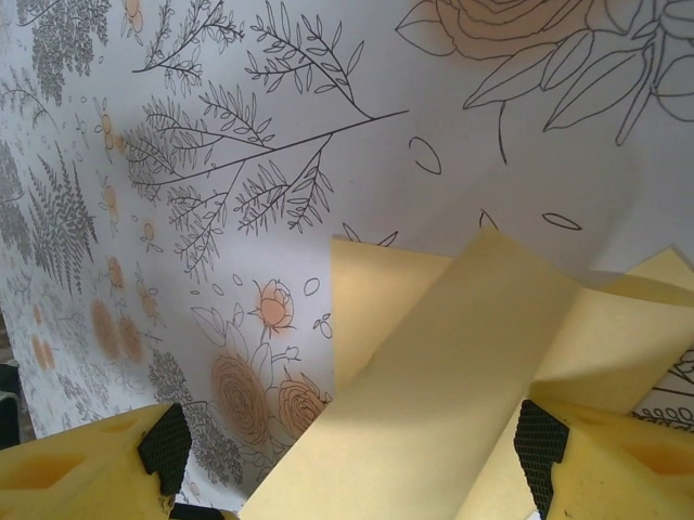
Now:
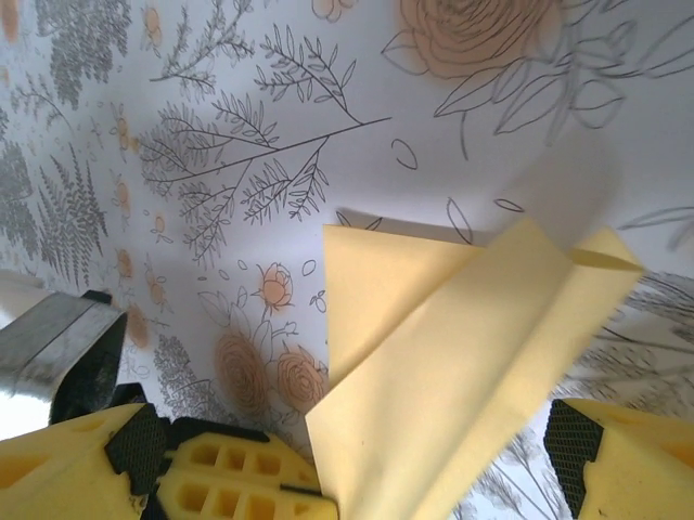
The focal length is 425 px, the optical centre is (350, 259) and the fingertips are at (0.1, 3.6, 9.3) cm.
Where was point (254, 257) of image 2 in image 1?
[250, 271]
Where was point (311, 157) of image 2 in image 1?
[312, 159]
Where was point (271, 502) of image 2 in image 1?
out of view
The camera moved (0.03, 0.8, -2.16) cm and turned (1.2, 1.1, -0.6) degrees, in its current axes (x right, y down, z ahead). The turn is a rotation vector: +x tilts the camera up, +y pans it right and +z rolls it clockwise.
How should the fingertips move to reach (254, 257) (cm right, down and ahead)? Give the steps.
In image 1: (250, 271)
Lens distortion: small
Without the rotation = (250, 271) rotated by (-1.2, -1.1, 0.6) degrees = (241, 279)
Shift in y = 279 - 257 = 22 px
Pixels from centre = 279 - 259 = 20 px
Depth = (focal length * move down - pixels from centre * move ahead) / shift = (425 * 0.8 - 20 * (-2.16)) / 22 = (340 - (-43.2)) / 22 = 383.2 / 22 = 17.4 cm
Right of the camera = (x - centre x) * depth / focal length = (254 - 350) * 17.4 / 425 = -3.9 cm
Down from the camera = (y - centre y) * depth / focal length = (257 - 259) * 17.4 / 425 = -0.1 cm
From the fingertips = (right, down, depth) - fingertips = (-3.9, -0.1, 17.4) - (0.1, 3.6, 9.3) = (-4.0, -3.7, 8.1) cm
If I closed now, would that point be between the fingertips? no
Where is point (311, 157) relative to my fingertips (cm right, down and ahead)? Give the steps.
In image 1: (312, 159)
Lens distortion: small, but the point shifts too little to triangulate reliably
Depth by eye ~ 14.2 cm
Right of the camera = (x - centre x) * depth / focal length = (311 - 350) * 14.2 / 425 = -1.3 cm
Down from the camera = (y - centre y) * depth / focal length = (157 - 259) * 14.2 / 425 = -3.4 cm
From the fingertips = (right, down, depth) - fingertips = (-1.3, -3.4, 14.2) - (0.1, 3.6, 9.3) = (-1.4, -7.0, 4.9) cm
If I closed now, would that point be between the fingertips? no
